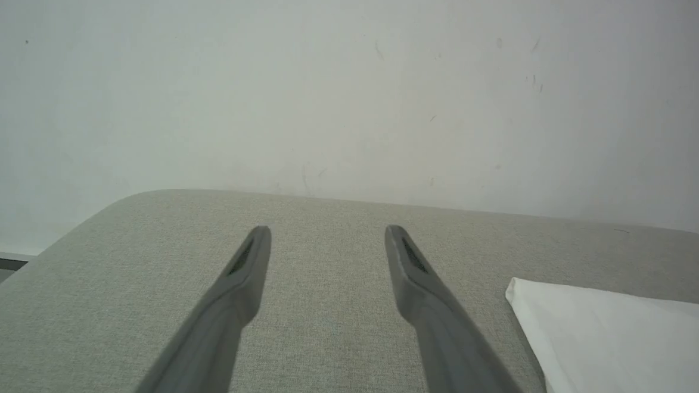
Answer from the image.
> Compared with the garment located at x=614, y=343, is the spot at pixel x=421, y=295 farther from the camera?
no
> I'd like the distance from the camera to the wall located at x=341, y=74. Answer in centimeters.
51.9
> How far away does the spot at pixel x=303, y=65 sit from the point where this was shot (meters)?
0.512
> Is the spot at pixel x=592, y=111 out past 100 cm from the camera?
no
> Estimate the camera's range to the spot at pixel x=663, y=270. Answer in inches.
13.6
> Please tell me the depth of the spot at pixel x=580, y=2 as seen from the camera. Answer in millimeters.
468
